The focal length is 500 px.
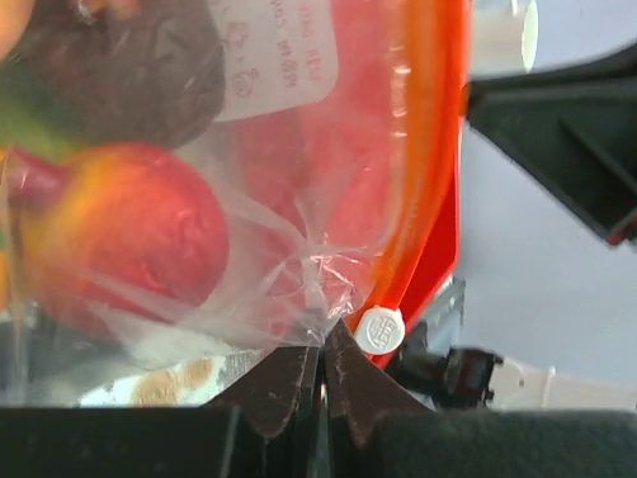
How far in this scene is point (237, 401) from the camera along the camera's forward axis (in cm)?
7.8

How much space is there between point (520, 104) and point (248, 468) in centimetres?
19.3

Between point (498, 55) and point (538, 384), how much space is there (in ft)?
1.35

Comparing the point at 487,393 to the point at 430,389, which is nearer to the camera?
the point at 487,393

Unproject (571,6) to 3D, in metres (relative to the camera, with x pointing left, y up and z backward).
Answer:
(-0.374, 0.342, -0.736)

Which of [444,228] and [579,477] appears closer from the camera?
[579,477]

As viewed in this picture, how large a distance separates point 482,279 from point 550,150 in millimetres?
737

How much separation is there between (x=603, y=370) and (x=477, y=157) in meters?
0.42

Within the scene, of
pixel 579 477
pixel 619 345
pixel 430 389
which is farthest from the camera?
pixel 619 345

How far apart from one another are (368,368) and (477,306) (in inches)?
34.80

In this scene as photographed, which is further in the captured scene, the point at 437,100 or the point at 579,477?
the point at 437,100

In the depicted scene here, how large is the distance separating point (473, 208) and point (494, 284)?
0.476ft

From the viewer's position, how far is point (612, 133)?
20.0 cm

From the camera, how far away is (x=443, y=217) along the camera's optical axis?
597 millimetres

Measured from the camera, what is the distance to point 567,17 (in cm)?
74.1

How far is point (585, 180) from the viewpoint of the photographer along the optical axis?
8.28 inches

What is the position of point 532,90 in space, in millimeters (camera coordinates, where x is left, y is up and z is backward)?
(-85, 59, -197)

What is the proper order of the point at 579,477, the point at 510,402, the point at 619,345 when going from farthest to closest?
the point at 619,345 → the point at 510,402 → the point at 579,477

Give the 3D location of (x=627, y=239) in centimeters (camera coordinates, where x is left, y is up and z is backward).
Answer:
(-13.4, 0.0, -21.2)

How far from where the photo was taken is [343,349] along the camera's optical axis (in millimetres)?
106

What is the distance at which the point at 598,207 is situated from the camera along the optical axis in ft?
0.69

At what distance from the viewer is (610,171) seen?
0.674 ft

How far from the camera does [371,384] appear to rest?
86 millimetres
